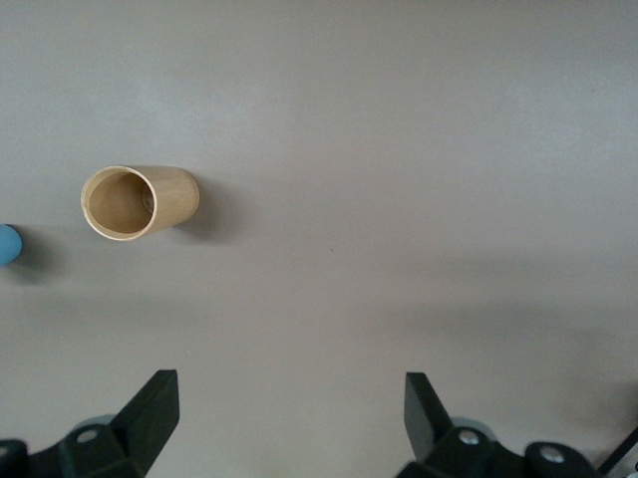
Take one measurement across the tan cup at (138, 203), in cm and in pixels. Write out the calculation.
Physical span ≈ 13.5 cm
Edges: (82, 203), (197, 203)
Span in the image = 197 - 82 = 115 px
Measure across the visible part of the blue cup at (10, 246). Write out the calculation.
Physical span ≈ 5.1 cm
Edges: (10, 226), (10, 261)
Span in the image = 261 - 226 = 35 px
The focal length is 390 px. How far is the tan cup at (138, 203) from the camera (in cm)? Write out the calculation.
Distance = focal length * physical span / span in the image = 390 * 13.5 / 115 = 45.8 cm
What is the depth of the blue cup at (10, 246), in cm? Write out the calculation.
Distance = focal length * physical span / span in the image = 390 * 5.1 / 35 = 56.8 cm
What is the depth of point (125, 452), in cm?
11.1
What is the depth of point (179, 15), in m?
0.482
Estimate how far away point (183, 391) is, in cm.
58.2
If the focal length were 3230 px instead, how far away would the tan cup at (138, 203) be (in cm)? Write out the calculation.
Distance = focal length * physical span / span in the image = 3230 * 13.5 / 115 = 379.2 cm
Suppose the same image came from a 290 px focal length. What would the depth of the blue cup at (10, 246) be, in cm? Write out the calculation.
Distance = focal length * physical span / span in the image = 290 * 5.1 / 35 = 42.3 cm
